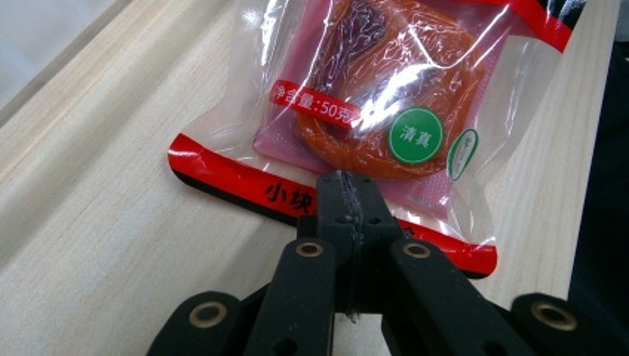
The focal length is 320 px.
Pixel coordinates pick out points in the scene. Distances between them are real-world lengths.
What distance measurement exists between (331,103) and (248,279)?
0.204ft

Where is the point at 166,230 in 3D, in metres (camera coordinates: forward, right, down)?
(0.105, -0.049, 0.017)

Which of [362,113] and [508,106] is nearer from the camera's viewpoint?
[362,113]

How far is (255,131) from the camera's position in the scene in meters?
0.118

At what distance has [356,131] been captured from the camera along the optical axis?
3.61 inches

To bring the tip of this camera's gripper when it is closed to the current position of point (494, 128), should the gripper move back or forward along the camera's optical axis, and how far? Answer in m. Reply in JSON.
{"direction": "forward", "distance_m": 0.023}

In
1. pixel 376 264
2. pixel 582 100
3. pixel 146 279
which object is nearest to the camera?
pixel 376 264

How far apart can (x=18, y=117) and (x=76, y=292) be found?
62mm

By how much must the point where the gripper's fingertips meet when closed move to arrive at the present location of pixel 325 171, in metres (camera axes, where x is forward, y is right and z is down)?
(-0.015, -0.006, -0.010)

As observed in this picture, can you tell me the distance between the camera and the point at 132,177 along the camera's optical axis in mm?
108

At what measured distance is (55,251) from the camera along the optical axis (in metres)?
0.098

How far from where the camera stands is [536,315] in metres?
0.053

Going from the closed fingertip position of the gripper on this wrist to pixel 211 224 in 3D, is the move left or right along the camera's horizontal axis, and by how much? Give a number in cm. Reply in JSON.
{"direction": "left", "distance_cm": 4.4}

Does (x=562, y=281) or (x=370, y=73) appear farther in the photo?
(x=562, y=281)

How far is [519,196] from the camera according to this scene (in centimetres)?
13.2

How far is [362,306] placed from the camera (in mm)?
75

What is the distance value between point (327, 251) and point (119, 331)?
0.074 metres

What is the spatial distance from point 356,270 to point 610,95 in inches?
10.20

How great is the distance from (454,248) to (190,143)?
93mm

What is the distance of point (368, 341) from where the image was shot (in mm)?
99

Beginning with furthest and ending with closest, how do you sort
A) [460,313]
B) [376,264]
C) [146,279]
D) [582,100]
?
[582,100]
[146,279]
[376,264]
[460,313]

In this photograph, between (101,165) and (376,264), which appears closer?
(376,264)

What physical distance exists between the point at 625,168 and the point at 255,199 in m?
0.229

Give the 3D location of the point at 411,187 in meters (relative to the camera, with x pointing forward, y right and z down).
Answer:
(0.095, 0.029, 0.003)

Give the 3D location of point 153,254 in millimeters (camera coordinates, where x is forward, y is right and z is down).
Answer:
(103, -52, 24)

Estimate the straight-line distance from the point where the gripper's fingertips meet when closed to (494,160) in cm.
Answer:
7.1

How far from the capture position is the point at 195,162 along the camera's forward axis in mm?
110
